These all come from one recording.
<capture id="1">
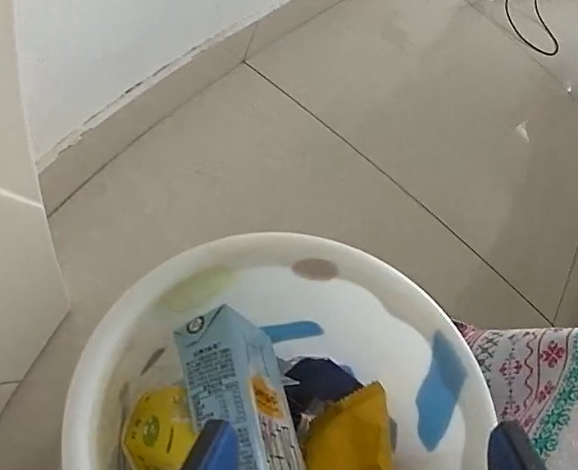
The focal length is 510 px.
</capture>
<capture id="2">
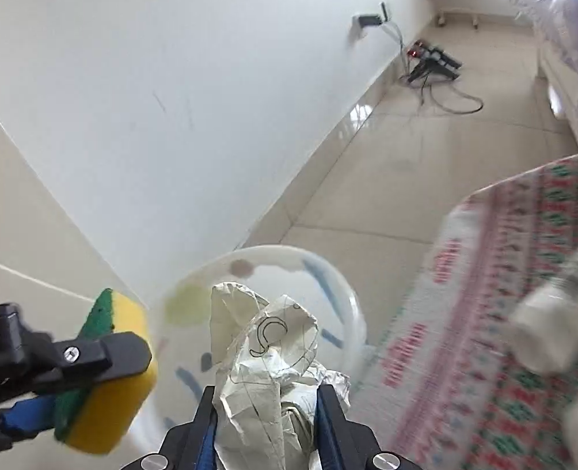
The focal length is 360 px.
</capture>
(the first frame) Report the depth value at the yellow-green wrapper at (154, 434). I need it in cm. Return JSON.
{"answer_cm": 19.9}
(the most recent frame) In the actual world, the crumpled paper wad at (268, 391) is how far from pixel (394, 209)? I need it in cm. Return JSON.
{"answer_cm": 65.7}
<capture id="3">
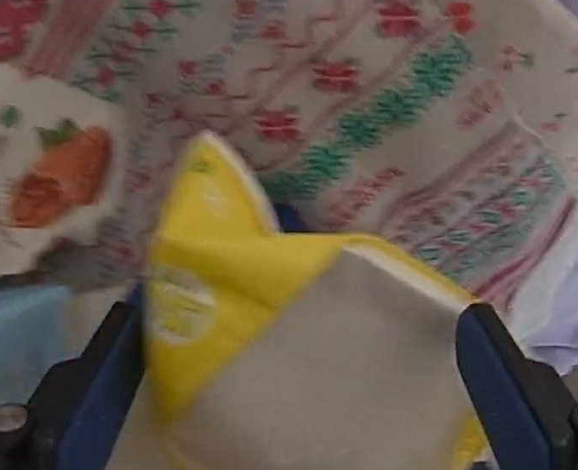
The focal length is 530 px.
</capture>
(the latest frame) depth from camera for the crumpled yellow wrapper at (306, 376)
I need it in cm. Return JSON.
{"answer_cm": 10.9}
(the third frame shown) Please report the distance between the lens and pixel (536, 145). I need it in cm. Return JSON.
{"answer_cm": 20.3}
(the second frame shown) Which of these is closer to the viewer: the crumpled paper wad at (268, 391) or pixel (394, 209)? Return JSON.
{"answer": "crumpled paper wad at (268, 391)"}
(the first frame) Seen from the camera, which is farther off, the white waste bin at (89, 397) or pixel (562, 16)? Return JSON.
{"answer": "pixel (562, 16)"}
